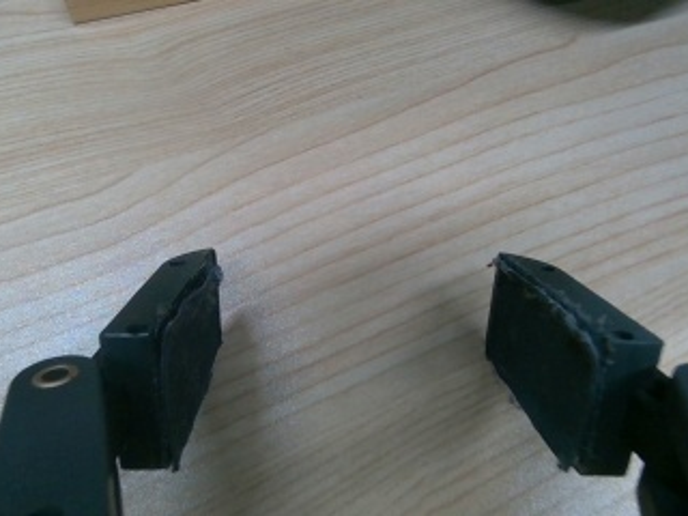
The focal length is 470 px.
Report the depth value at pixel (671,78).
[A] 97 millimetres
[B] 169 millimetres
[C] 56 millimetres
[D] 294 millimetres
B
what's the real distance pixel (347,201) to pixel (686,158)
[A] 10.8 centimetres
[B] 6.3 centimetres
A
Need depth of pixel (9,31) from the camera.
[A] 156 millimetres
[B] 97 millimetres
A
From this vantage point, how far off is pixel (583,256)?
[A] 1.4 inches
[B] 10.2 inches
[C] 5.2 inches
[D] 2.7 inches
C
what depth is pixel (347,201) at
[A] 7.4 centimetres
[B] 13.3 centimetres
B
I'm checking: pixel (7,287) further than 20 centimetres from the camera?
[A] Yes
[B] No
B
